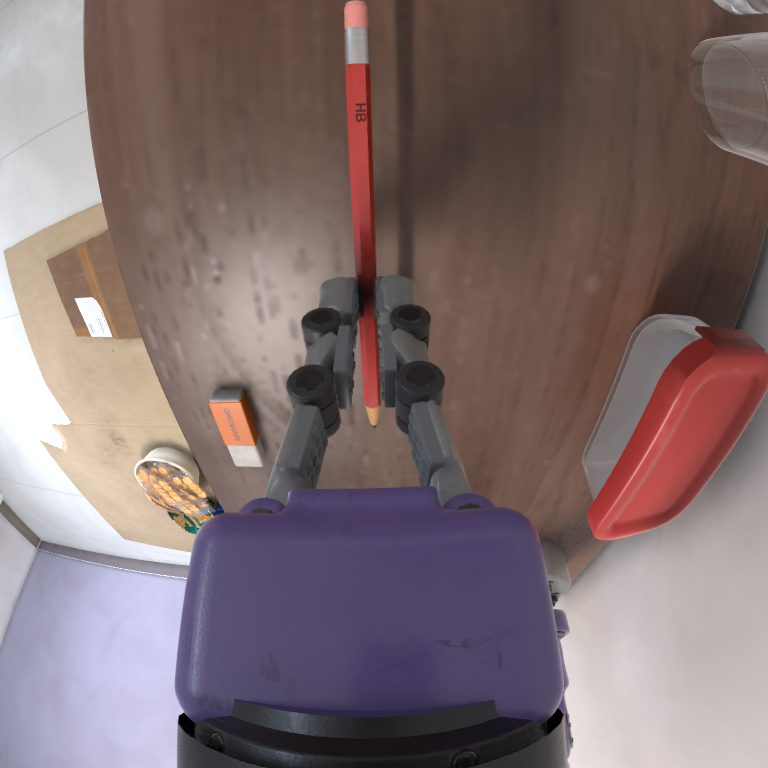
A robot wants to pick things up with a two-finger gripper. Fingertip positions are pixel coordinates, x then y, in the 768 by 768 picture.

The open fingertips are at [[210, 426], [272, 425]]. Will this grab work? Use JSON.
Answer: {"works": true}

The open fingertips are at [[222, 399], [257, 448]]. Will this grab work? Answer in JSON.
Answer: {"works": false, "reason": "too_narrow"}

